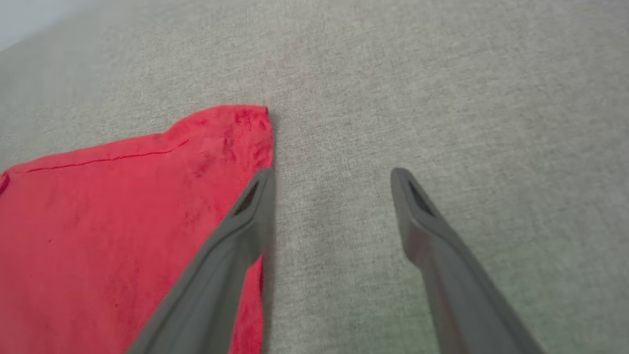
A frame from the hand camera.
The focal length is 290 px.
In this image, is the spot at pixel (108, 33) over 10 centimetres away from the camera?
yep
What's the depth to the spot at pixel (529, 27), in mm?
141 millimetres from the camera.
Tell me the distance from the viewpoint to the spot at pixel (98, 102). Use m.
Roughly 0.220 metres.
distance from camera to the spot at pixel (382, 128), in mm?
Close to 143 millimetres.
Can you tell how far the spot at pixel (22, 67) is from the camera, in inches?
That's 11.9 inches.
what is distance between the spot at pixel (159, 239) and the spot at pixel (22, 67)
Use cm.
Just about 30.8 centimetres.
